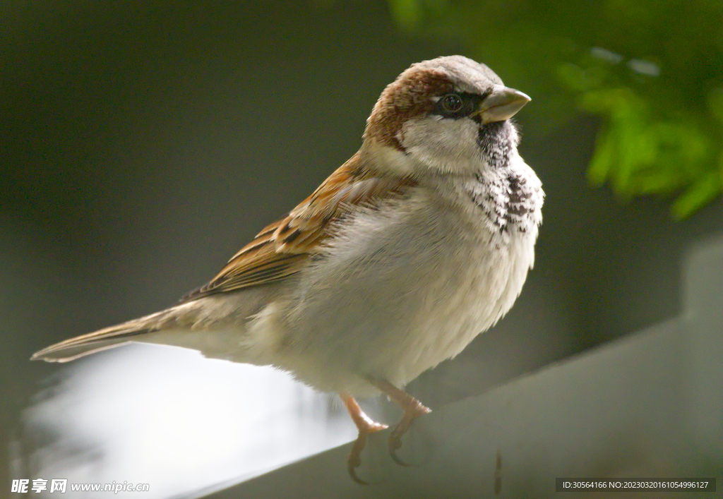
[request] Let me check the distance from the sparrow located at (374, 255) to the spot at (587, 82).
(a) 9 inches (b) 3 inches (c) 5 inches (d) 2 inches
[reply] (b)
[request] How far does the camera sit from the sparrow located at (374, 255)?
(a) 17 inches (b) 30 inches (c) 9 inches
[reply] (c)
[request] I'd like the distance from the camera to the spot at (366, 169).
(a) 10 inches (b) 44 inches (c) 91 inches (d) 21 inches
[reply] (a)
[request] Which has more distance from the camera: the spot at (587, 82) or the spot at (421, 250)?
(a) the spot at (587, 82) (b) the spot at (421, 250)
[reply] (b)
[request] Find the distance between the spot at (352, 346) and the camera.
(a) 14 inches (b) 10 inches
[reply] (b)
[request] Work out how far the spot at (366, 169) is from the spot at (352, 346).
(a) 1 inch (b) 2 inches
[reply] (b)
